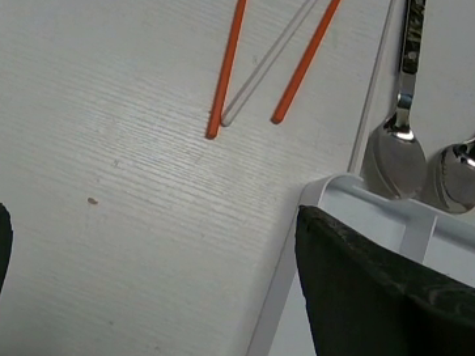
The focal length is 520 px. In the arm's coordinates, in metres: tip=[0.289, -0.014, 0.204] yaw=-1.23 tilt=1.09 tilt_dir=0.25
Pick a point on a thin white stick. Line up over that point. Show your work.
Thin white stick: at (276, 49)
Going straight down, the gripper lands at: (113, 242)
Offset right in the picture ≈ 0.113 m
Offset up in the picture ≈ 0.139 m
Picture right, in the arm's axes = (cos(yaw), sin(yaw)) = (cos(-1.23), sin(-1.23)) = (0.334, -0.942)
Picture up, in the arm's axes = (-sin(yaw), cos(yaw)) = (0.942, 0.334)
Move = offset right × picture right + offset up × picture up = 0.113 × (0.334, -0.942) + 0.139 × (0.942, 0.334) = (0.169, -0.060) m
Target = tip + move = (0.289, -0.014) + (0.169, -0.060) = (0.458, -0.074) m
Length of the move = √(0.169² + (-0.060)²) = 0.179 m
Lined up before the move (within 0.02 m)? 0.179 ≥ 0.02, so no
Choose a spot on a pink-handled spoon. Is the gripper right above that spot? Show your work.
Pink-handled spoon: at (457, 173)
Going straight down, the gripper lands at: (113, 242)
Offset right in the picture ≈ 0.237 m
Offset up in the picture ≈ 0.050 m
Picture right, in the arm's axes = (cos(yaw), sin(yaw)) = (cos(-1.23), sin(-1.23)) = (0.334, -0.942)
Picture up, in the arm's axes = (-sin(yaw), cos(yaw)) = (0.942, 0.334)
Move = offset right × picture right + offset up × picture up = 0.237 × (0.334, -0.942) + 0.050 × (0.942, 0.334) = (0.126, -0.207) m
Target = tip + move = (0.289, -0.014) + (0.126, -0.207) = (0.415, -0.221) m
Length of the move = √(0.126² + (-0.207)²) = 0.242 m
Lined up (within 0.02 m)? 0.242 ≥ 0.02, so no
